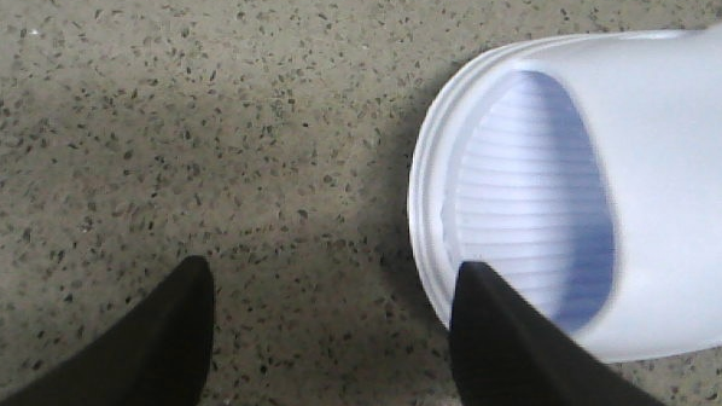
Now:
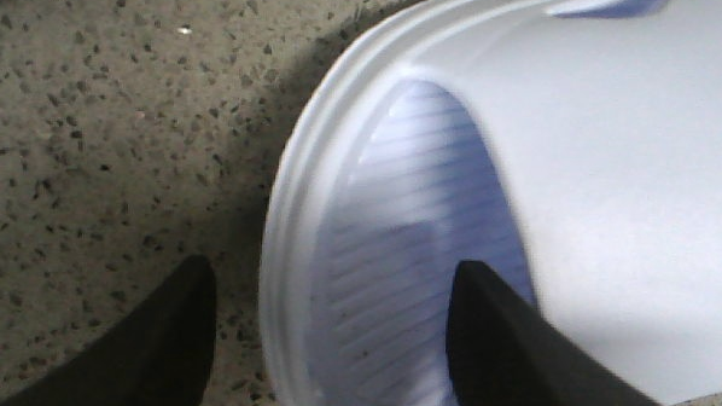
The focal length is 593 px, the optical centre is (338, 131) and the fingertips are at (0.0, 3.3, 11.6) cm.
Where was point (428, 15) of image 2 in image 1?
[531, 43]
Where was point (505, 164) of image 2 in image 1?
[592, 121]
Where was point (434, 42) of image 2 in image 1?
[537, 50]
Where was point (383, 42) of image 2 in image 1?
[500, 53]
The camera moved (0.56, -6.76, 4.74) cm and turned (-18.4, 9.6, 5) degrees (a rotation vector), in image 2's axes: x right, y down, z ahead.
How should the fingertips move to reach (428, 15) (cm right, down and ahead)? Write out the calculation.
Match in image 1: (531, 43)
Lens distortion: small
Without the rotation = (531, 43) rotated by (18.4, -9.6, -5) degrees = (423, -175)
Parallax in y = -175 - 15 = -190 px
Pixels from centre = -175 - 131 = -306 px
Depth = (focal length * move down - pixels from centre * move ahead) / parallax = (593 * (-6.76) - (-306) * 4.74) / (-190) = (-4008.68 - (-1450.44)) / (-190) = -2558.24 / (-190) = 13.5 cm
Right of the camera = (x - centre x) * depth / focal length = (428 - 338) * 13.5 / 593 = 2.0 cm
Down from the camera = (y - centre y) * depth / focal length = (15 - 131) * 13.5 / 593 = -2.6 cm
Offset = (right, down, depth) - fingertips = (2.0, -2.6, 13.5) - (0.0, 3.3, 11.6) = (2.0, -5.9, 1.9) cm
Between the fingers? no
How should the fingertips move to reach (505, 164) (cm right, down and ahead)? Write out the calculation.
Match in image 1: (592, 121)
Lens distortion: small
Without the rotation = (592, 121) rotated by (18.4, -9.6, -5) degrees = (483, -90)
Parallax in y = -90 - 164 = -254 px
Pixels from centre = -90 - 131 = -221 px
Depth = (focal length * move down - pixels from centre * move ahead) / parallax = (593 * (-6.76) - (-221) * 4.74) / (-254) = (-4008.68 - (-1047.54)) / (-254) = -2961.14 / (-254) = 11.7 cm
Right of the camera = (x - centre x) * depth / focal length = (505 - 338) * 11.7 / 593 = 3.3 cm
Down from the camera = (y - centre y) * depth / focal length = (164 - 131) * 11.7 / 593 = 0.7 cm
Offset = (right, down, depth) - fingertips = (3.3, 0.7, 11.7) - (0.0, 3.3, 11.6) = (3.3, -2.6, 0.1) cm
Between the fingers? no
